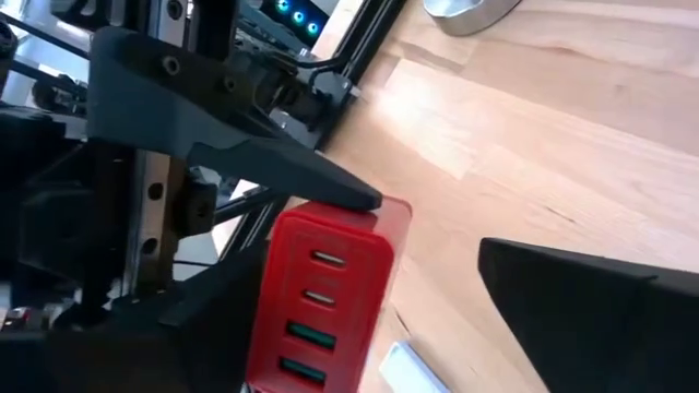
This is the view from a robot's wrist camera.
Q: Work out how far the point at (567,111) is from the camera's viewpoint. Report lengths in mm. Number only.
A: 293
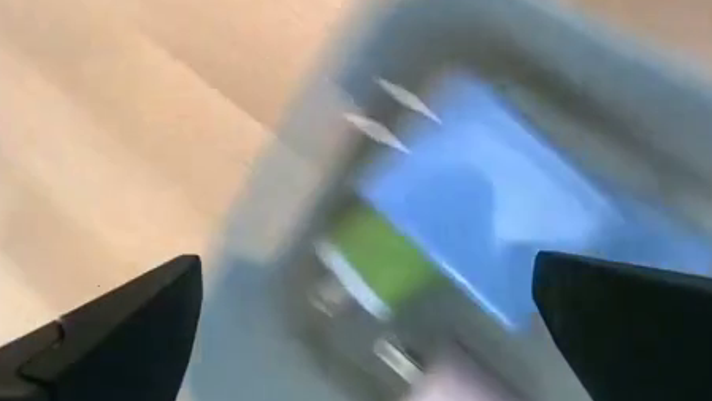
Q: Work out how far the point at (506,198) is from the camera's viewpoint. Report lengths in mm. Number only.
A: 145
